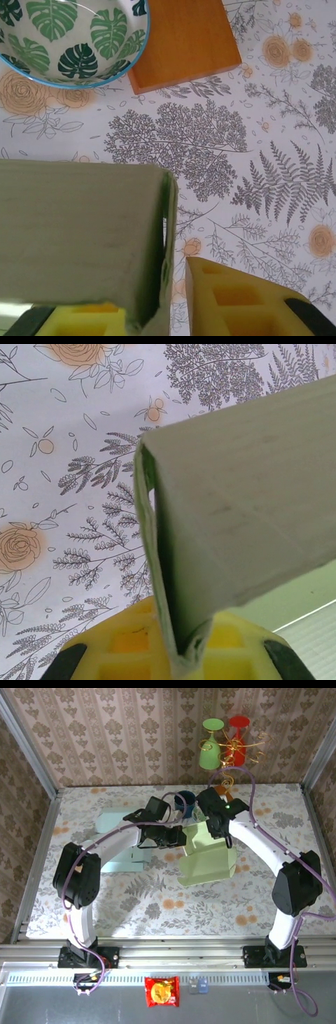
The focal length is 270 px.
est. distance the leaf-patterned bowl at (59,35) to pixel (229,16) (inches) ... 7
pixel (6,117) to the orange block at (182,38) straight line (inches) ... 7
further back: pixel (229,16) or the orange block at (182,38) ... pixel (229,16)
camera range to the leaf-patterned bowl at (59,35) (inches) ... 9
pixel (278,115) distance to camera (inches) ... 13
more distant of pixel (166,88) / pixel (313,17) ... pixel (313,17)
